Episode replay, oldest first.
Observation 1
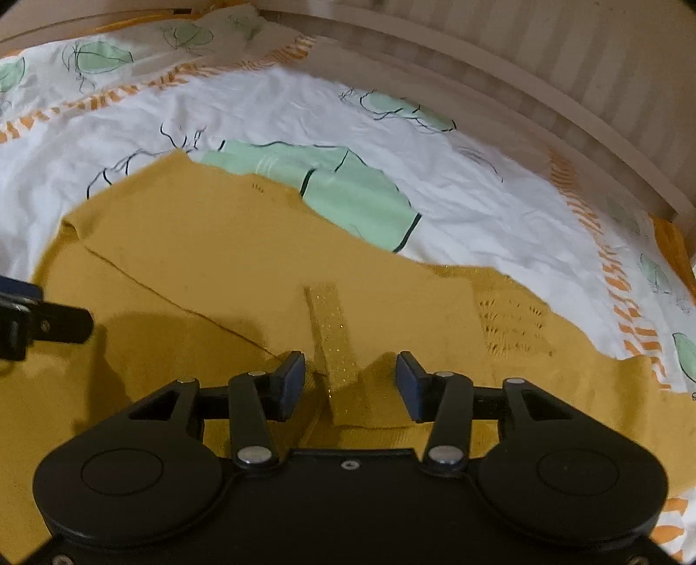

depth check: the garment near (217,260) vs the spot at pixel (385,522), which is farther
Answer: garment near (217,260)
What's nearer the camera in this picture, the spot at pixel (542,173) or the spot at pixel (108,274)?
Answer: spot at pixel (108,274)
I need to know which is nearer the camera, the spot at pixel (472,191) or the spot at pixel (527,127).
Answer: spot at pixel (472,191)
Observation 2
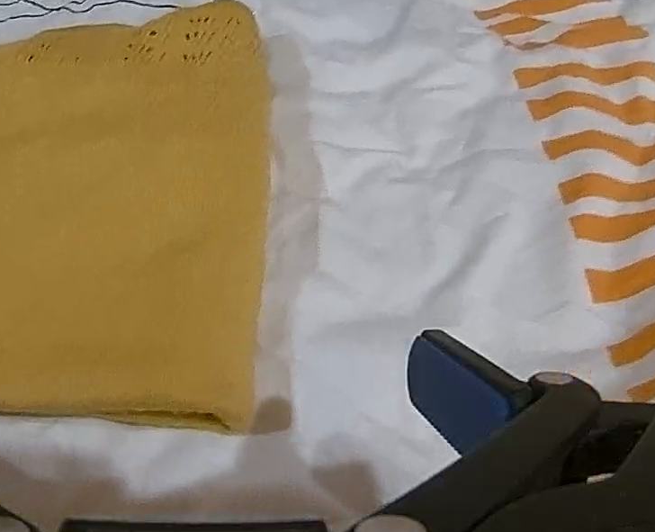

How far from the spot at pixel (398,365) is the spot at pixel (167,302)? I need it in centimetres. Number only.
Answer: 8.8
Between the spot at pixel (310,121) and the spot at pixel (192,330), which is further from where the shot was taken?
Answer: spot at pixel (310,121)
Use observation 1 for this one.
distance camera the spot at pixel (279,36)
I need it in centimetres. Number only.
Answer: 81.6
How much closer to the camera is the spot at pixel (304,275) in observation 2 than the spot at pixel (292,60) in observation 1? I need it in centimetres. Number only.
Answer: 50.2
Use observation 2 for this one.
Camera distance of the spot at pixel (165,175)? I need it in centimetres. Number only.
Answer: 27.4
